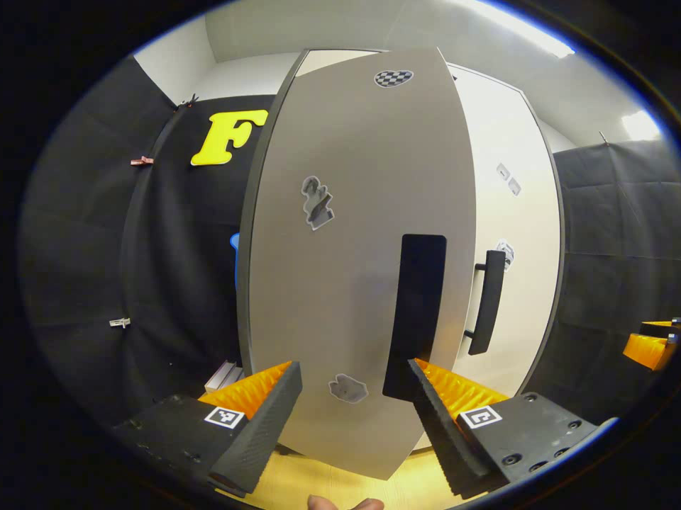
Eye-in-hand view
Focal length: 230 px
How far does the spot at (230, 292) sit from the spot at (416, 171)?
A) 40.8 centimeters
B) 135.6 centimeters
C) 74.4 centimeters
C
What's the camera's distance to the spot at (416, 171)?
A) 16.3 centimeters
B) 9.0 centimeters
A
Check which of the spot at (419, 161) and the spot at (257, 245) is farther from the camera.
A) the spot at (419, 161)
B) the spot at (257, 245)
B
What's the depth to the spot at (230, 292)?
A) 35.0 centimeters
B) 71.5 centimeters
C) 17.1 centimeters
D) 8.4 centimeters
B
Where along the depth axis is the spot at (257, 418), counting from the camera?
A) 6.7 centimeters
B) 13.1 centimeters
A
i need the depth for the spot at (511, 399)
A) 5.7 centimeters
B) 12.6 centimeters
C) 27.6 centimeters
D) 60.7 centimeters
A
